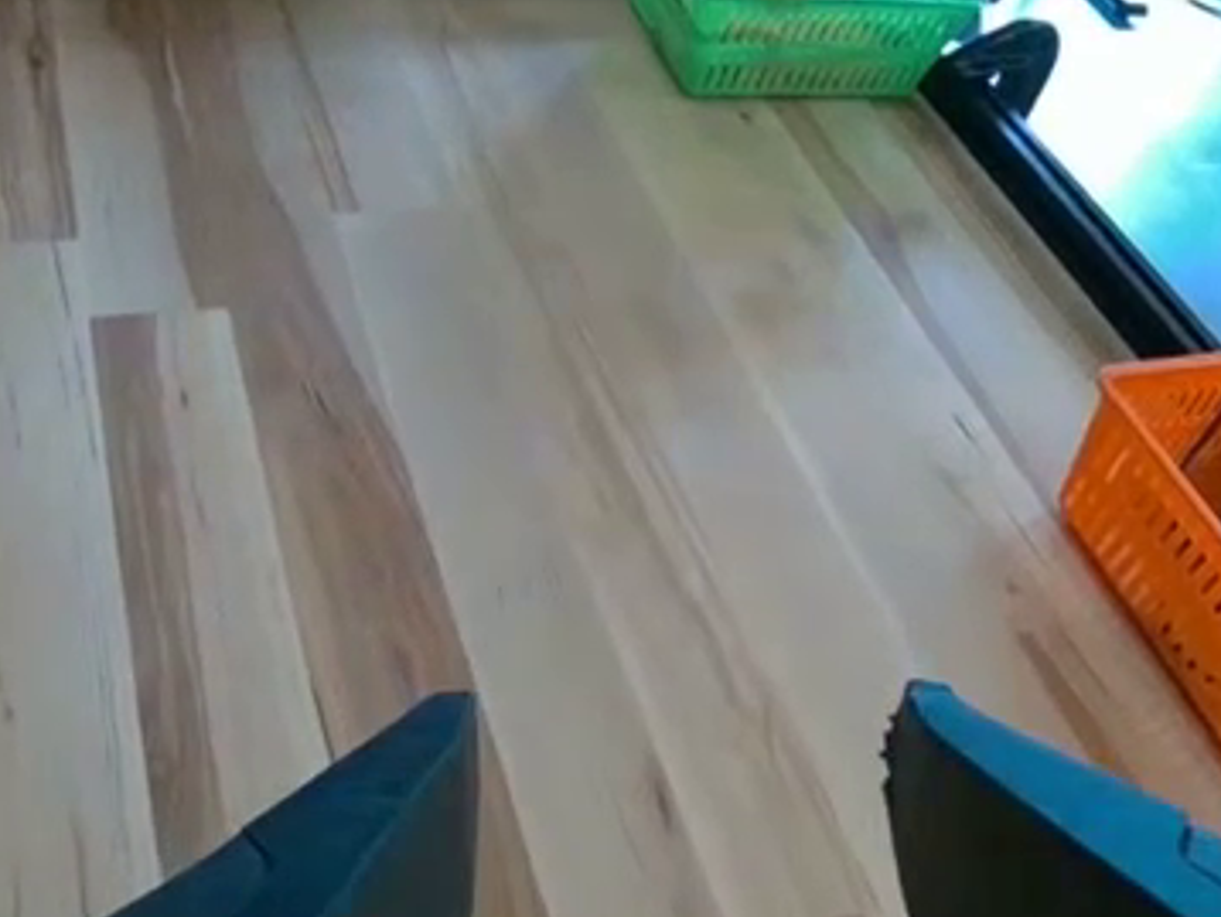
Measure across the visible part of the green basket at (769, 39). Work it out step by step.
Real size ≈ 15.6 cm
Opposite edges: (639, 13), (973, 13)
Size in pixels = 973 - 639 = 334 px
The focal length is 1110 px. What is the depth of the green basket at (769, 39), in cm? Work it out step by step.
Depth = focal length × real size / size in pixels = 1110 × 15.6 / 334 = 51.8 cm
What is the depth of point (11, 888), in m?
0.25
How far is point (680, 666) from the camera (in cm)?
32.9
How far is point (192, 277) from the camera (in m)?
0.38
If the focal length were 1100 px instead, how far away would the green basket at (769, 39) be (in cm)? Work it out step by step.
Depth = focal length × real size / size in pixels = 1100 × 15.6 / 334 = 51.4 cm
